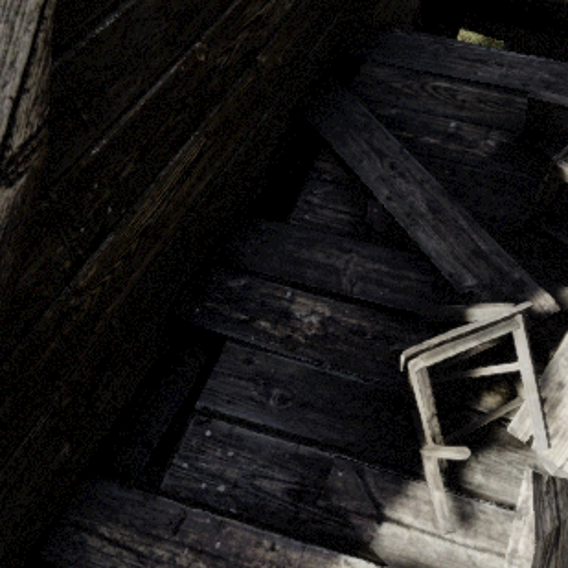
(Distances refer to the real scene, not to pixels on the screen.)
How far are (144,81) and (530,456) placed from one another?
2360 mm

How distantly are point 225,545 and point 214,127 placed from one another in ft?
6.32

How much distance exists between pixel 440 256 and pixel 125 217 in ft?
5.22

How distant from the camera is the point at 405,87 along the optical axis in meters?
4.06

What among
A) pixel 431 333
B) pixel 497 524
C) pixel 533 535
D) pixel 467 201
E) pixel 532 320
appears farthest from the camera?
pixel 467 201

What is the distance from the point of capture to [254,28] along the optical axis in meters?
3.07

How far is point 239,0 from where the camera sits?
2.87 meters

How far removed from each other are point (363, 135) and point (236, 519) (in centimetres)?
236

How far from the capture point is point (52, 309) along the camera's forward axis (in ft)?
7.73

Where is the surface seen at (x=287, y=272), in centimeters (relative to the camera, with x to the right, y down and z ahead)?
(5, -7, 330)

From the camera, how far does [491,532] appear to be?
2486 millimetres

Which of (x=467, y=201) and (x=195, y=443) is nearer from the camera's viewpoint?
(x=195, y=443)

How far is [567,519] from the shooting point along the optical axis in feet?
6.61

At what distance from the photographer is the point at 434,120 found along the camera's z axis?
3860 mm

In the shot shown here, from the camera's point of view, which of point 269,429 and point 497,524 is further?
point 269,429

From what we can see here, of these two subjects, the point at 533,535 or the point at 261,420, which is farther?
the point at 261,420

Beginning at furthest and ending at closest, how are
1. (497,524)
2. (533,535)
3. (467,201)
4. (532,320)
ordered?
(467,201), (532,320), (497,524), (533,535)

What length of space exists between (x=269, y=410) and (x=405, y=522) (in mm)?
822

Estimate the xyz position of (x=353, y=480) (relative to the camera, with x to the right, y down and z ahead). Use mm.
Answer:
(336, 888, 2687)

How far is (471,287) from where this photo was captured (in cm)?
296

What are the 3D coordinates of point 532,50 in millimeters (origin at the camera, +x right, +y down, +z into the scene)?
(3058, -2869, 6717)

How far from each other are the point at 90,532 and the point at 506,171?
9.74ft

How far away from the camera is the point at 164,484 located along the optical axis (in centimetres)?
282
